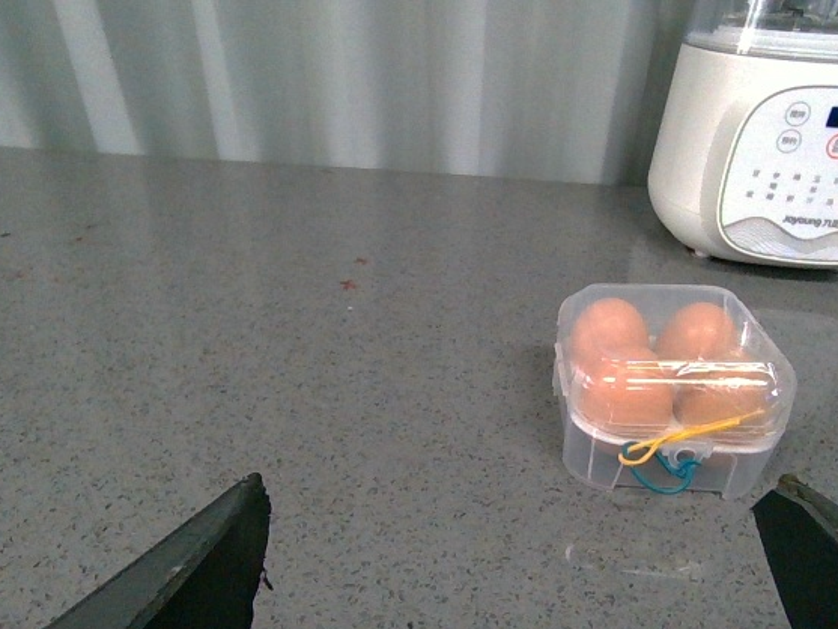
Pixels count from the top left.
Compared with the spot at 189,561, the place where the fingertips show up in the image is higher.
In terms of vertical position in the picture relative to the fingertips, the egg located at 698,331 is further up.
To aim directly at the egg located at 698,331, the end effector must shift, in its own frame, down.
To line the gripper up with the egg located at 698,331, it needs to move 10.9 centimetres right.
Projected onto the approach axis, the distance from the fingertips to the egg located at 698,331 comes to 18.6 centimetres.
